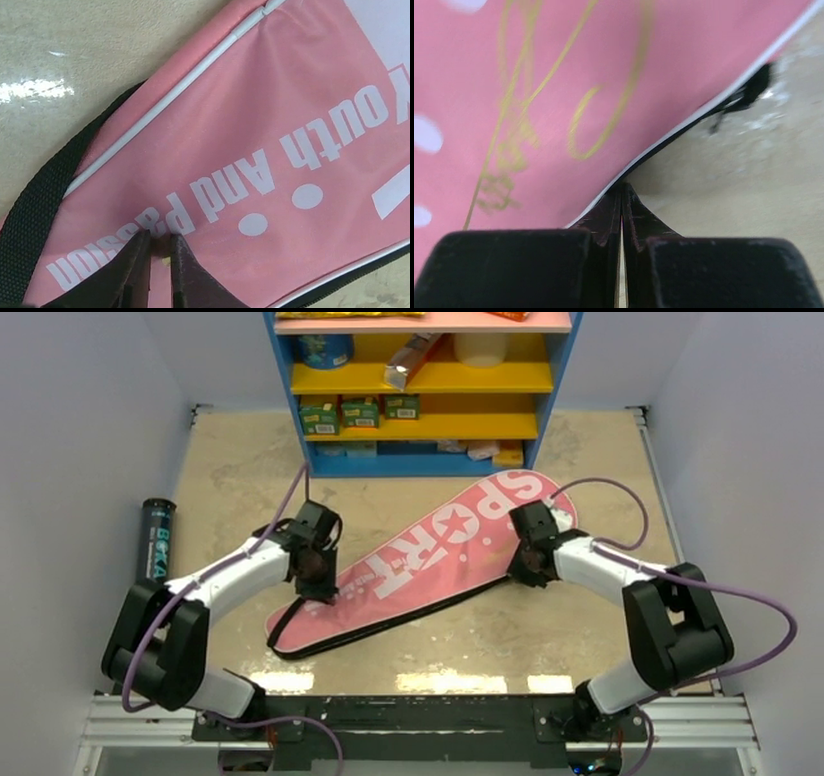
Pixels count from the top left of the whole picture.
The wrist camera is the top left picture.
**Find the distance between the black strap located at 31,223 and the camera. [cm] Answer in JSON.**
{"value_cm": 13.7}

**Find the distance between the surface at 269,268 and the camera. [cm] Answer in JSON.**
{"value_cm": 16.3}

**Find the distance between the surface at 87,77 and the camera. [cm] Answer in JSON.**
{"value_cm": 13.0}

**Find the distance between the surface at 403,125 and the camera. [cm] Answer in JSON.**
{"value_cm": 14.6}

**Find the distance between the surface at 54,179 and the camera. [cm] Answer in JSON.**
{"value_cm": 13.4}

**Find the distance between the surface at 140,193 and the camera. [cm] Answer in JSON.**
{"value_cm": 14.0}

